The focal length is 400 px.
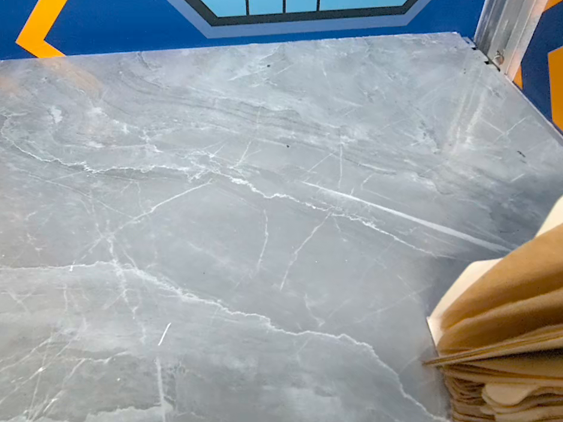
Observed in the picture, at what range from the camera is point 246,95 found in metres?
0.35

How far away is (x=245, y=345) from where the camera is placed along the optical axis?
0.637 ft

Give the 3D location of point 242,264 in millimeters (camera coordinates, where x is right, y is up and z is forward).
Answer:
(-22, -29, 226)

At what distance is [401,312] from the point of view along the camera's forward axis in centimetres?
20.8

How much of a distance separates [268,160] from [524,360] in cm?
18.9

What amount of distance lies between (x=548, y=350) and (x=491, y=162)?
162 mm

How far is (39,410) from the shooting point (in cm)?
17.2

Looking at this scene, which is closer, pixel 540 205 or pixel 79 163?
pixel 540 205

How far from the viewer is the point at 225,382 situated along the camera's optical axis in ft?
0.60

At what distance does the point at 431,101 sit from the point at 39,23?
0.38 meters

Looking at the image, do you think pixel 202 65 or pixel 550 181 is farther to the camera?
pixel 202 65

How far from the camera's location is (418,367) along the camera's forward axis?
18.8 centimetres

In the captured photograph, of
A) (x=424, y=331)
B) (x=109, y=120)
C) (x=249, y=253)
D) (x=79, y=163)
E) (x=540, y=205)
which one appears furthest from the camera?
(x=109, y=120)

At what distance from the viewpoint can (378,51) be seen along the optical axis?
39.8cm

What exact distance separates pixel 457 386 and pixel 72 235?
0.22 m

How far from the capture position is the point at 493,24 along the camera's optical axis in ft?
1.45

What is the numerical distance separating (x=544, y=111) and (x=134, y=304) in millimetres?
422

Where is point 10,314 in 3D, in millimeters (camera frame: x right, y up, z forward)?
(-140, -50, 204)

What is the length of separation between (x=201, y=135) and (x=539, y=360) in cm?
24.5

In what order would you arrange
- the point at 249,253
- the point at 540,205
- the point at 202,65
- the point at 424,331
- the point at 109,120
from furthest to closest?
the point at 202,65, the point at 109,120, the point at 540,205, the point at 249,253, the point at 424,331

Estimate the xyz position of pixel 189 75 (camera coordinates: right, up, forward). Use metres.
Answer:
(-0.084, 0.114, 0.367)

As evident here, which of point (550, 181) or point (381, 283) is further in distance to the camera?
point (550, 181)

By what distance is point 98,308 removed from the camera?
8.13 inches
